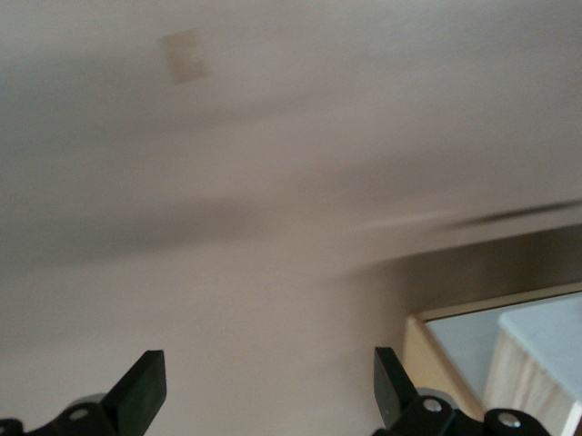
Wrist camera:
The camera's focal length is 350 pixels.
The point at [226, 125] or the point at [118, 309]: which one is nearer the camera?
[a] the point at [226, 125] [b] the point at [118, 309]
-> [a]
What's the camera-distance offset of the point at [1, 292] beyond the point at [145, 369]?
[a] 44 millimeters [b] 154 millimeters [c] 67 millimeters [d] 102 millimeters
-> [b]
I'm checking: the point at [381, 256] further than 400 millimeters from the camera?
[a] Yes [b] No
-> [b]
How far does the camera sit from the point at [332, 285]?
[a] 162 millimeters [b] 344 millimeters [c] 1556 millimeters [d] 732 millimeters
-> [b]
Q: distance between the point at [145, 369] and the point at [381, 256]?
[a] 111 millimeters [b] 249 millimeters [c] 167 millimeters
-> [b]
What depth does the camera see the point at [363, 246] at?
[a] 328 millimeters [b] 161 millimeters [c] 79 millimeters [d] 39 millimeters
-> [a]
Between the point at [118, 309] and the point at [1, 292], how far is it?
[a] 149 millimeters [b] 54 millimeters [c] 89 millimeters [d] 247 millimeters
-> [c]
